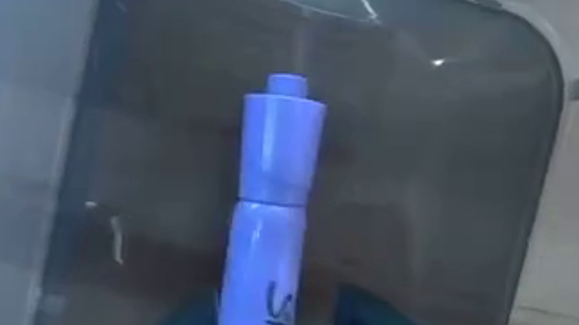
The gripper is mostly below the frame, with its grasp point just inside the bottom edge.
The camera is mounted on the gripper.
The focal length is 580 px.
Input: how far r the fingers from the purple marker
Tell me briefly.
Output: That's about 4.0 centimetres.
